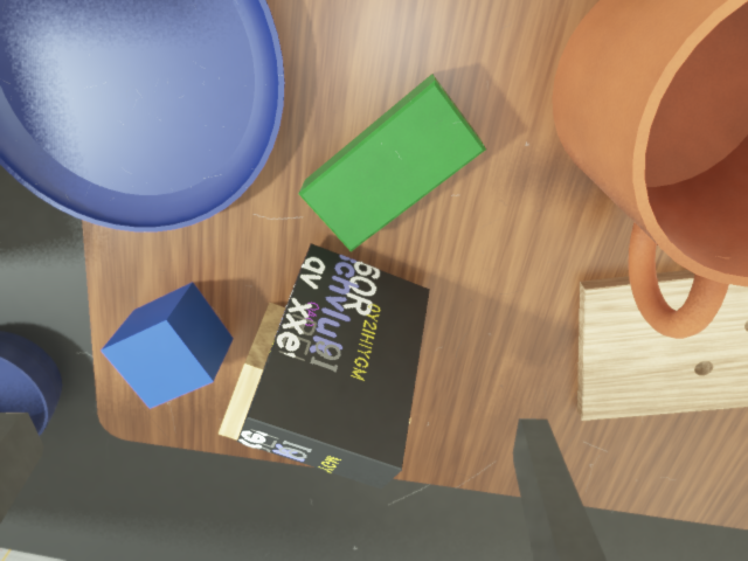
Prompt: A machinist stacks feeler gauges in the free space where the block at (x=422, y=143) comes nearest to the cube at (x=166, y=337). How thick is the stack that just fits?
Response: ~3.0 inches

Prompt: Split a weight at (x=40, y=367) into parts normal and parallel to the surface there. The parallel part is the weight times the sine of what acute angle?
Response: ~79°

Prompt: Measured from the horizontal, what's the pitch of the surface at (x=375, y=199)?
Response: ~0°

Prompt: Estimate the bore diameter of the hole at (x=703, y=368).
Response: ~0.3 inches

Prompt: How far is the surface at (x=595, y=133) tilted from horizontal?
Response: ~90°

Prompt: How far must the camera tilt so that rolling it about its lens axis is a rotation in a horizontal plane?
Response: ~27°

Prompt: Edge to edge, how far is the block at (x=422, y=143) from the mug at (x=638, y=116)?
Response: ~1.2 inches

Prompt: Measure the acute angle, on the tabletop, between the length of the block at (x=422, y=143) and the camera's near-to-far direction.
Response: ~46°

